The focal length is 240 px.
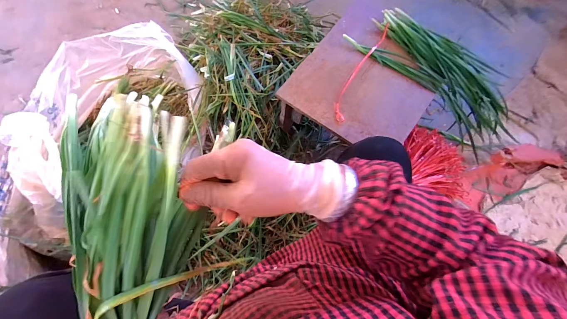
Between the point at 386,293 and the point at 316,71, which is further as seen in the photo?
the point at 316,71

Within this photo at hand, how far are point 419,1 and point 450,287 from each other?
4.505 ft

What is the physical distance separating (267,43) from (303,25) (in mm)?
248

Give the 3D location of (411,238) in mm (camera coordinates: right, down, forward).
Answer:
(120, 74, 224)

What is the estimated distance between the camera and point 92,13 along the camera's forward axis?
109.8 centimetres

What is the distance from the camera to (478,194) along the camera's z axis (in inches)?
36.44

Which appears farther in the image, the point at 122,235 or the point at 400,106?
the point at 400,106

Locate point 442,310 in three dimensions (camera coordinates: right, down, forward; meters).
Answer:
(0.127, 0.120, 0.191)

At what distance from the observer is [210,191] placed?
22.0cm

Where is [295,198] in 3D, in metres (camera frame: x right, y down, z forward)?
(0.011, 0.035, 0.215)

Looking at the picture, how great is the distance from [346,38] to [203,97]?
17.40 inches

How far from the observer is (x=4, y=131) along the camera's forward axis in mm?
581

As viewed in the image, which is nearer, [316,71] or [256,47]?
[316,71]

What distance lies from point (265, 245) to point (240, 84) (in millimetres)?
493

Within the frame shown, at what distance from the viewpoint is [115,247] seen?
0.709 feet

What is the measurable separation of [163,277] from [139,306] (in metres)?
0.032

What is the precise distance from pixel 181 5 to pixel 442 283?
137.2cm

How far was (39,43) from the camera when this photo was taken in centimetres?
103.2

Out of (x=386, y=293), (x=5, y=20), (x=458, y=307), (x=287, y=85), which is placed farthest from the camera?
(x=5, y=20)

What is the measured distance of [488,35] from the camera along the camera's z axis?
4.193ft

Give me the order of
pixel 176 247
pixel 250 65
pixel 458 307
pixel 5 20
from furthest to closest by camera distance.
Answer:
pixel 5 20 → pixel 250 65 → pixel 176 247 → pixel 458 307

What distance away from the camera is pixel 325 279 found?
35.4cm

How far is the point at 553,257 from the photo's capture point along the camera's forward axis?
21.4 centimetres
